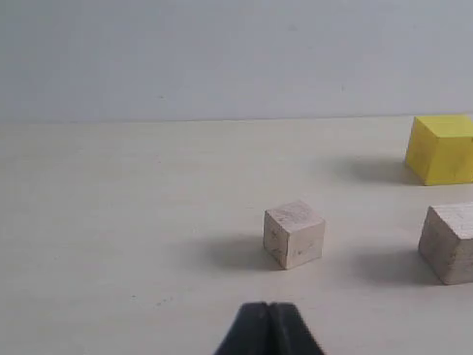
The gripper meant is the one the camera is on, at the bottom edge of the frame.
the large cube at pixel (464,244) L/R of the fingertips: Right.
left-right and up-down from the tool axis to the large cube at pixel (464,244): Right 15.5 cm and down 8.7 cm.
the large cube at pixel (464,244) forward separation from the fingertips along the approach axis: 24.6 cm.
